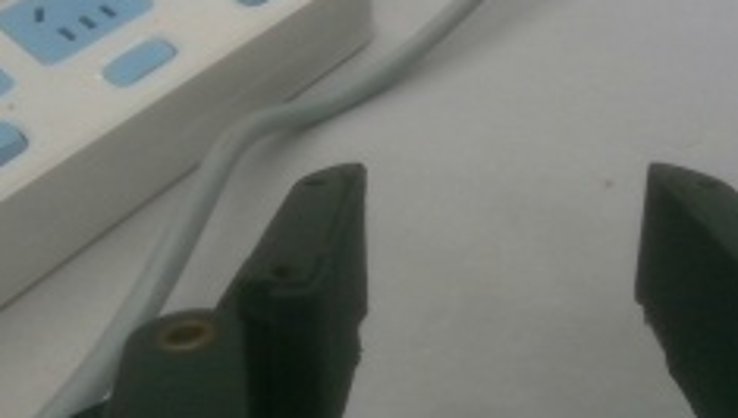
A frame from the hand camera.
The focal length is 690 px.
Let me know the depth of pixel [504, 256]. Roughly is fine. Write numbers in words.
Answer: seven inches
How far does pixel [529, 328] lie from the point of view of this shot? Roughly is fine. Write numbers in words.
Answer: six inches
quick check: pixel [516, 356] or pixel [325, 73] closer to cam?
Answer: pixel [516, 356]
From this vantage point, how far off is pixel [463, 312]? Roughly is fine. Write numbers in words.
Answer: six inches
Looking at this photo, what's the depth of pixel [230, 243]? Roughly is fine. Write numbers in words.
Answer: seven inches
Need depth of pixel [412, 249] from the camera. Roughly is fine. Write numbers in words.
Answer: seven inches
